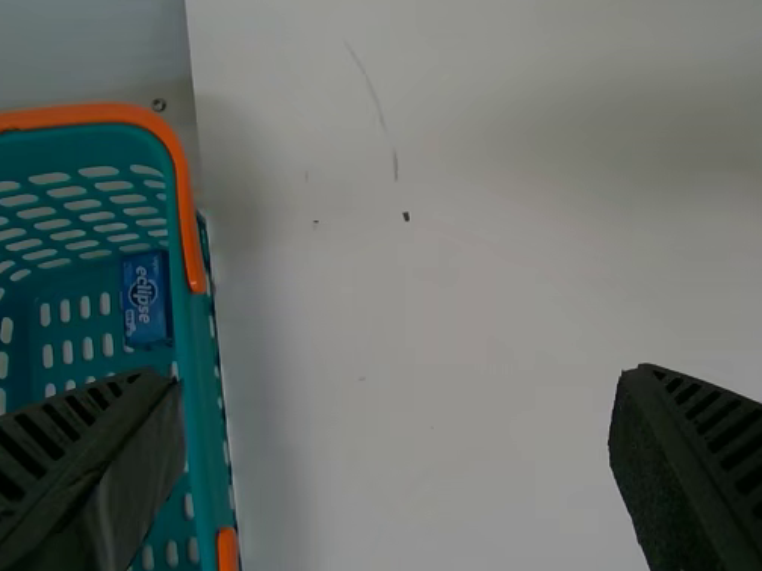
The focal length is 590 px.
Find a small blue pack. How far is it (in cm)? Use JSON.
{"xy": [147, 328], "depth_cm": 48.5}
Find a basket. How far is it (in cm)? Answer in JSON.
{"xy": [70, 189], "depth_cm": 40.4}
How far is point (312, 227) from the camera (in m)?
0.378
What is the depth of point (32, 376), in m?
0.498
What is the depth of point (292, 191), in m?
0.382
